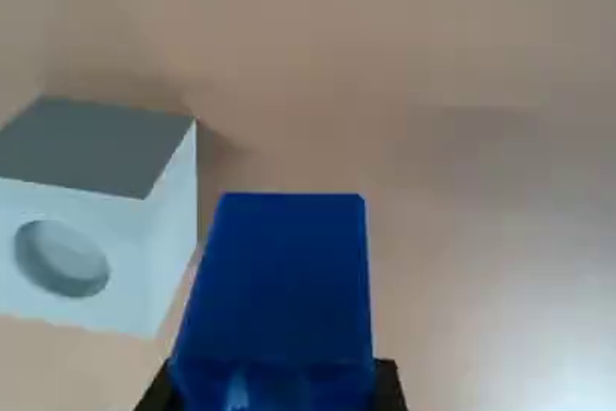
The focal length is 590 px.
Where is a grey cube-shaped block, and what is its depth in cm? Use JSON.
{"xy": [77, 199], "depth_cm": 26.3}
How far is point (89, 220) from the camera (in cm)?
26.8
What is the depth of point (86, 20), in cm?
29.7
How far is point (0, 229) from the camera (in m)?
0.279
